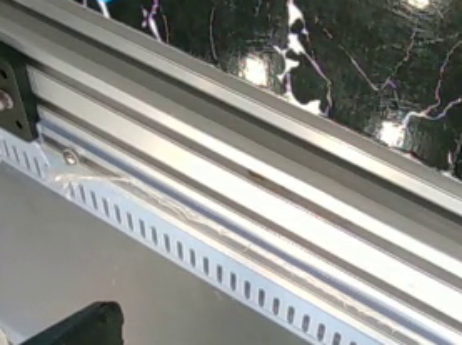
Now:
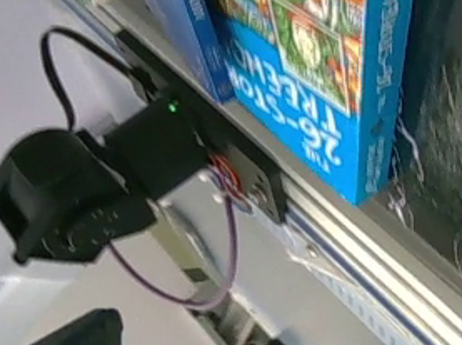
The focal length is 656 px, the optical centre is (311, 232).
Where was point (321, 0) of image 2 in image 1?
out of view
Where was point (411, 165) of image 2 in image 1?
out of view
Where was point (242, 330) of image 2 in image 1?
out of view
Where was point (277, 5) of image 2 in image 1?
out of view
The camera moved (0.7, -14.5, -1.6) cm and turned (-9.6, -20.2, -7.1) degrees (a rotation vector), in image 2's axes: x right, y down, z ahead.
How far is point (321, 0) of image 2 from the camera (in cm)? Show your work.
In image 1: out of view, so can't triangulate
Estimated depth ≈ 20.5 cm
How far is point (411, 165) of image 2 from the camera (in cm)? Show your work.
In image 1: out of view, so can't triangulate
Estimated depth ≈ 27.6 cm
